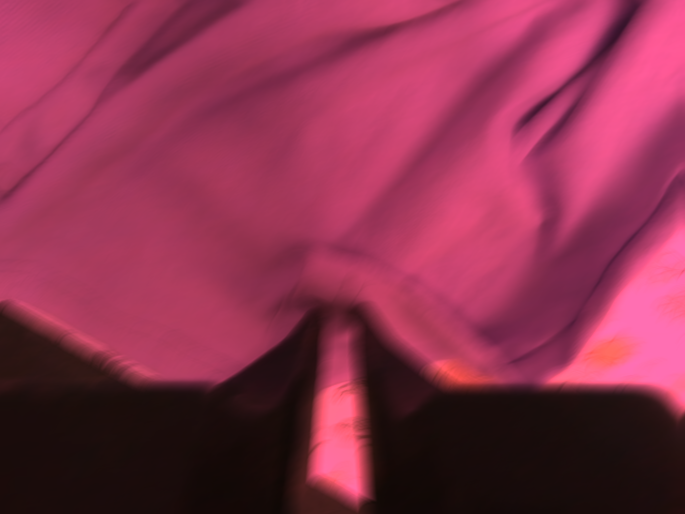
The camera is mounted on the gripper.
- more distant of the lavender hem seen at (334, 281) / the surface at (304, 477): The lavender hem seen at (334, 281)
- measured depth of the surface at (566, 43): 11.2 cm
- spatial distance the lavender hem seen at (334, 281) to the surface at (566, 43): 9.6 cm
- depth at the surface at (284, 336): 16.2 cm
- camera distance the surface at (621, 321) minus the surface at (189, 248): 2.9 cm
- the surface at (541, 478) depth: 3.0 cm
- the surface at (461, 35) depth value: 11.2 cm
